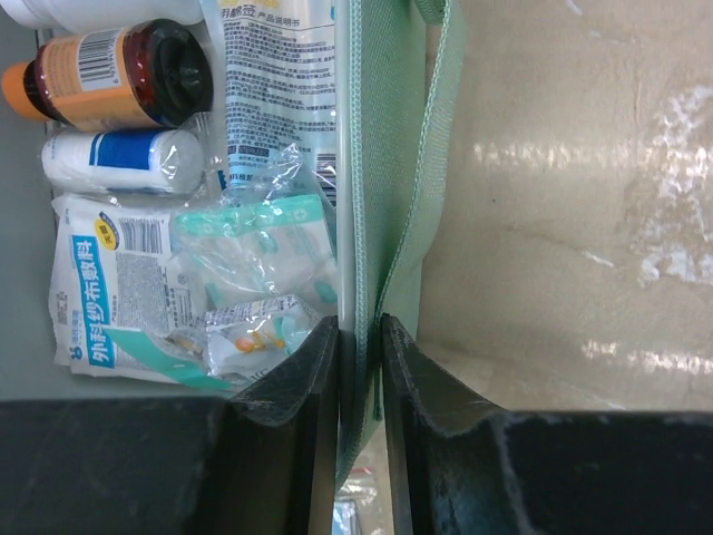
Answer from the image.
Input: Give your best guess for how wide the white roll @ (159, 162) is. In centimeters, please.
Output: 2.8 cm
Input: how far away is the white roll @ (159, 162) from the camera in this shot
[A] 95.2 cm
[B] 55.8 cm
[C] 32.7 cm
[D] 19.2 cm
Output: [D]
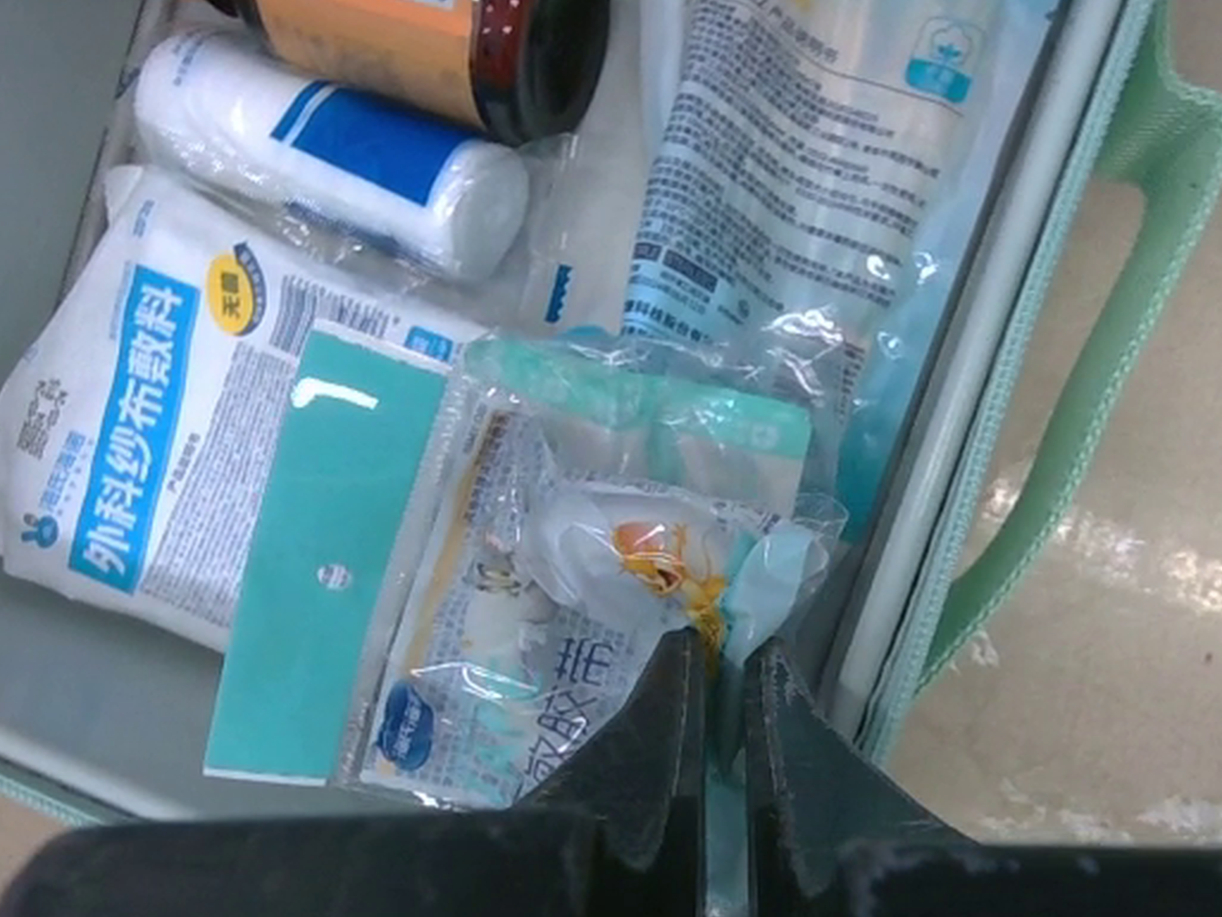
Input: how far away is the white roll from the camera in this shot
[A] 45.9 cm
[B] 12.0 cm
[C] 29.4 cm
[D] 18.8 cm
Output: [D]
